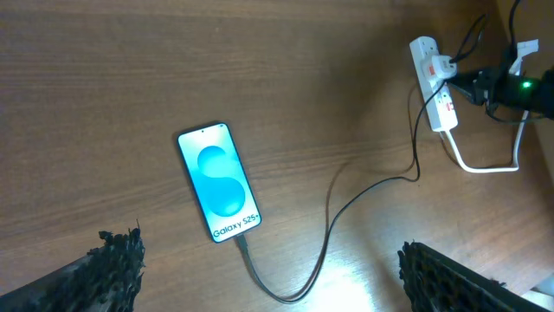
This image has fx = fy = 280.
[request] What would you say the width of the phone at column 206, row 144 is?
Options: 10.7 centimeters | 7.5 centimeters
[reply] 7.5 centimeters
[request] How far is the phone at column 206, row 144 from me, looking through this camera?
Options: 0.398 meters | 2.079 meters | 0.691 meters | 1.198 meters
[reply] 0.398 meters
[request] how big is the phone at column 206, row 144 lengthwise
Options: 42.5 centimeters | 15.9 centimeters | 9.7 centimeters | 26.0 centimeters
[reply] 15.9 centimeters
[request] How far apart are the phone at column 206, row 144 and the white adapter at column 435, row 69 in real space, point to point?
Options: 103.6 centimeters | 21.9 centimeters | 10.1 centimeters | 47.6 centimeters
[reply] 47.6 centimeters
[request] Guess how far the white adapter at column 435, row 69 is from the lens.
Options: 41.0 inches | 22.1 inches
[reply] 22.1 inches
